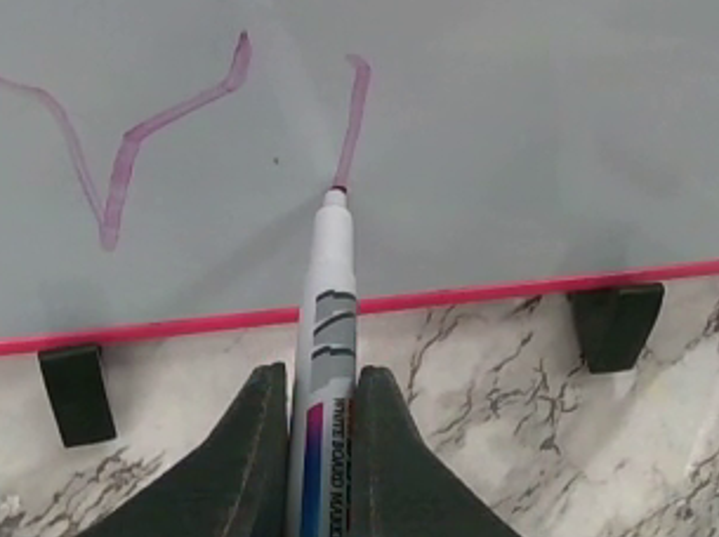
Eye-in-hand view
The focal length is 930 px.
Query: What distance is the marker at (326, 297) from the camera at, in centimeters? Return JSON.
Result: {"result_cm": 16.0}
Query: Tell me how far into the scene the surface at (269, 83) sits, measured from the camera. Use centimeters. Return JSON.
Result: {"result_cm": 16.6}
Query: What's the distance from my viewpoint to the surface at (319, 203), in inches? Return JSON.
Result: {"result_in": 7.7}
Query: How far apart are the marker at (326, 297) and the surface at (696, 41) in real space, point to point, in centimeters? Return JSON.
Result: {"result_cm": 8.8}
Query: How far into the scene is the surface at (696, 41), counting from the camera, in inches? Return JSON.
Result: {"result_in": 7.0}
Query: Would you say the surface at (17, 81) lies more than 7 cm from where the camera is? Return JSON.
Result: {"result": true}
